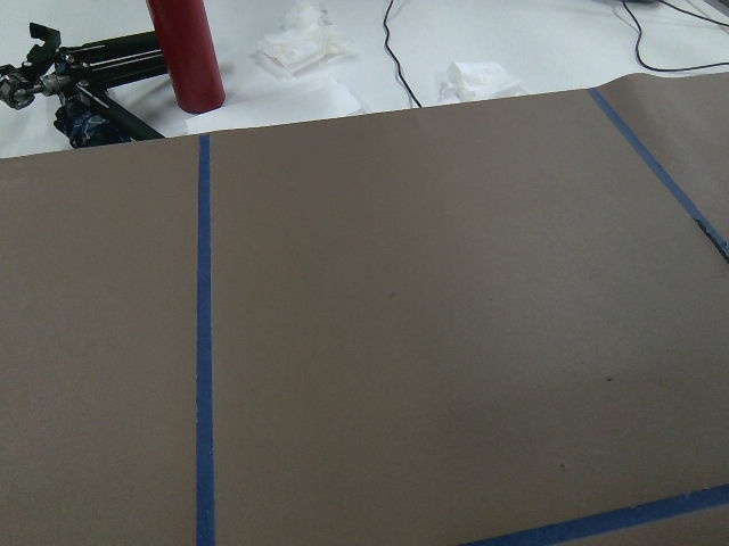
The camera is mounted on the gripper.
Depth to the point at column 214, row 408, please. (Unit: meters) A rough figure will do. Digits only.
0.34

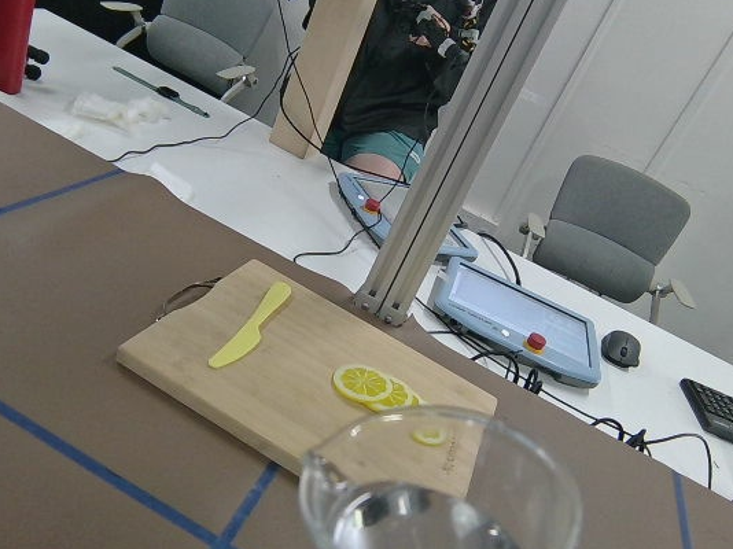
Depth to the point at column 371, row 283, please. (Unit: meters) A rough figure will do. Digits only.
0.77

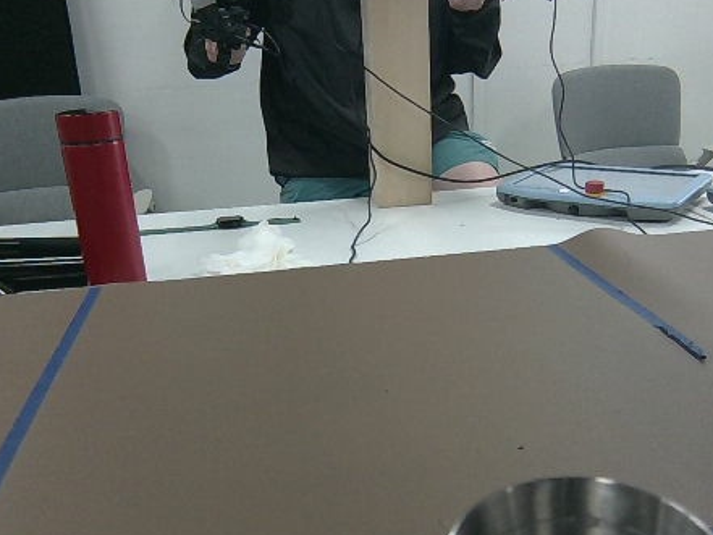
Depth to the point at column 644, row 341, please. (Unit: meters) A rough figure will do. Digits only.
0.48

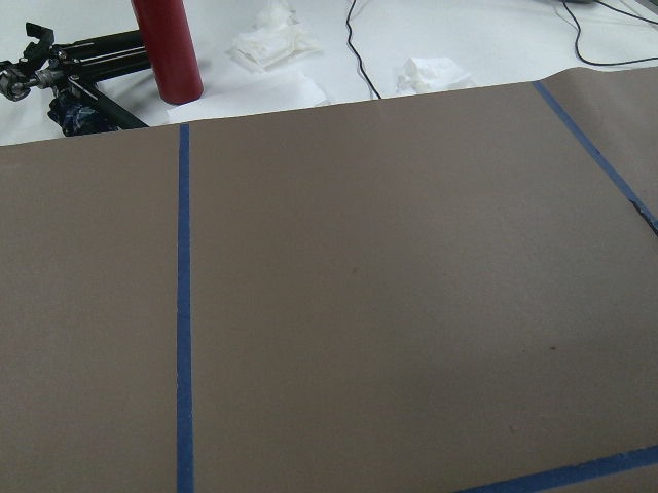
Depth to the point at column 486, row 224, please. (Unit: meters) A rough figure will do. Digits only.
0.42

